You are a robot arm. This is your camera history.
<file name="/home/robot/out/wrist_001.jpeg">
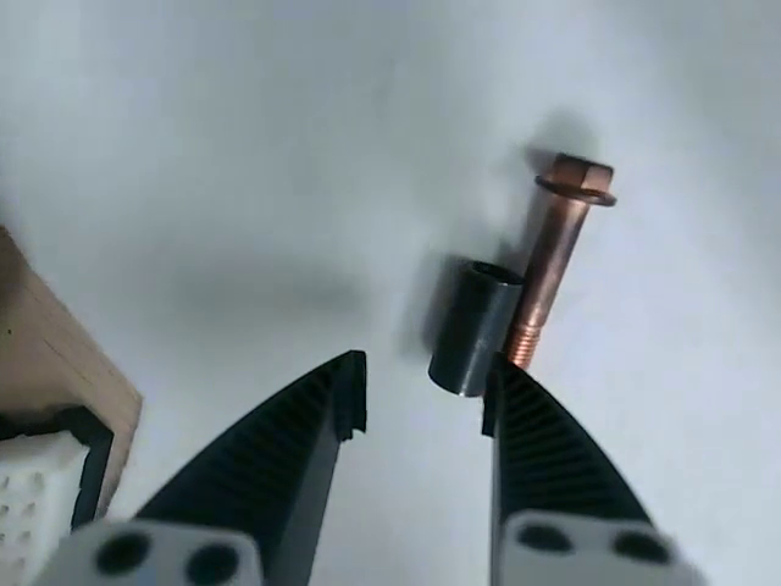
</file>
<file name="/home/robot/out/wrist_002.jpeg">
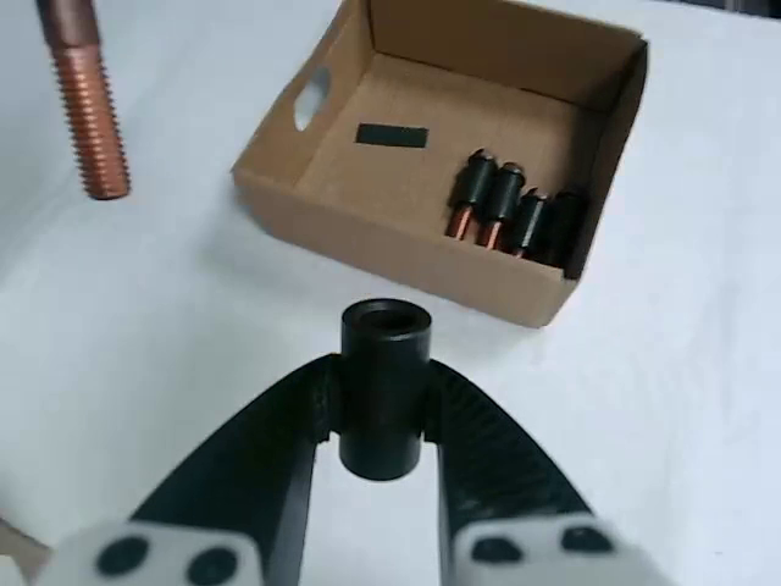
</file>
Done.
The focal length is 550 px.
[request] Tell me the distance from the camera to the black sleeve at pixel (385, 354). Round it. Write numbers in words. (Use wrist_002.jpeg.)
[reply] twelve centimetres
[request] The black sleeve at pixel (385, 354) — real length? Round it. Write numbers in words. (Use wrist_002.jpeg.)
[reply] five centimetres
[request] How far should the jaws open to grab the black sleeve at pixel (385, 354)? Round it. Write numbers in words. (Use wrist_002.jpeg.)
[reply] two centimetres
